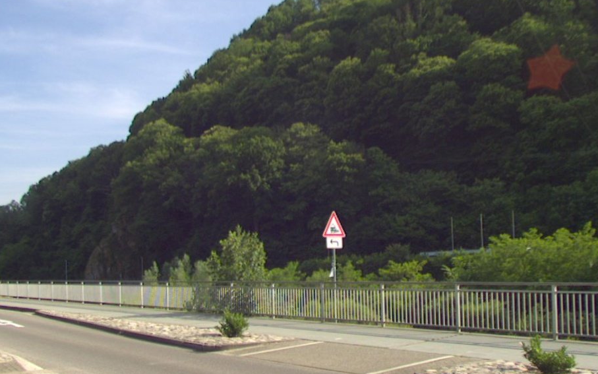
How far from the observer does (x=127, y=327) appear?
2056 centimetres

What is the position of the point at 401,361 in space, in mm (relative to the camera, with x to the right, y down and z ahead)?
(1932, 3198, 12313)

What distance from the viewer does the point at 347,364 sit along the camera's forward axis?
1220cm

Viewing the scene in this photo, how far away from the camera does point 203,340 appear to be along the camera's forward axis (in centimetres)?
1574

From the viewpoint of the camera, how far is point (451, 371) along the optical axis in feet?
34.0

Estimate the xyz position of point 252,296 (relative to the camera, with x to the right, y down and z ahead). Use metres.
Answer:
(-1.70, 3.88, 23.80)

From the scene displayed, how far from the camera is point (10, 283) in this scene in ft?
145

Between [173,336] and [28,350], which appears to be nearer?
[28,350]

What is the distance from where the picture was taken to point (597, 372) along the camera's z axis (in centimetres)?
1063

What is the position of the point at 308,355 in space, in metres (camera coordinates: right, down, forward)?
(0.21, 3.43, 13.60)

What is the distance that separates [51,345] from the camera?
15752 mm

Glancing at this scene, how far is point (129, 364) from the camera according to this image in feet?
39.5

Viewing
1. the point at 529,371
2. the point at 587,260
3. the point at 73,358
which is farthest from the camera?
the point at 587,260

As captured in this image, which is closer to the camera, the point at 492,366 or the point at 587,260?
the point at 492,366

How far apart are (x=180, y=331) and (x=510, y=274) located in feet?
130

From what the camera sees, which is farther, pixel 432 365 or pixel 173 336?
pixel 173 336

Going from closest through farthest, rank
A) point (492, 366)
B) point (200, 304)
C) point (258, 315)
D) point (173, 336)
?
point (492, 366) < point (173, 336) < point (258, 315) < point (200, 304)

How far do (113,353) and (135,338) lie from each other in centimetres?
328

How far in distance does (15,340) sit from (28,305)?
69.5 feet

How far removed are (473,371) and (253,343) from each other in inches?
241

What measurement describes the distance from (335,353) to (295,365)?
1.62m

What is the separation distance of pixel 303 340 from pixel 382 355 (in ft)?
10.9

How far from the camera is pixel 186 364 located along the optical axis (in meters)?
12.2
